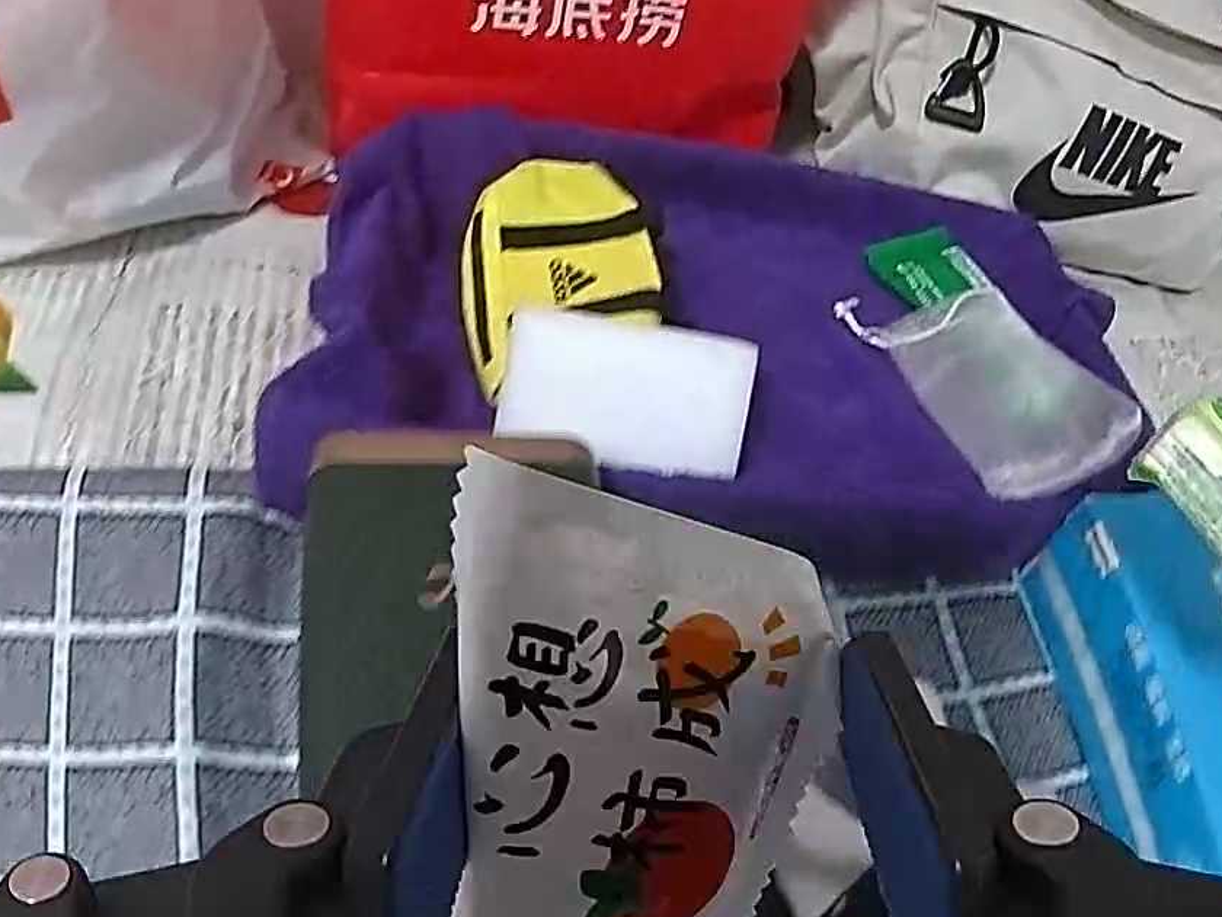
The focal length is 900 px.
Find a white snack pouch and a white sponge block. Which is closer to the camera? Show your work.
White snack pouch: pixel (646, 665), depth ~ 10.1 cm
White sponge block: pixel (646, 396), depth ~ 28.3 cm
Comparison: 10.1 < 28.3
Closer: white snack pouch
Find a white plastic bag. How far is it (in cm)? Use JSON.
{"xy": [8, 35], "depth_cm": 21.9}
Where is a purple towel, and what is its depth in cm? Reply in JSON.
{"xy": [751, 265], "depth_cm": 41.2}
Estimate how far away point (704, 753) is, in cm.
10.6
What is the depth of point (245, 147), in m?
0.349
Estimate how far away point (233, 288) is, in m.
0.335
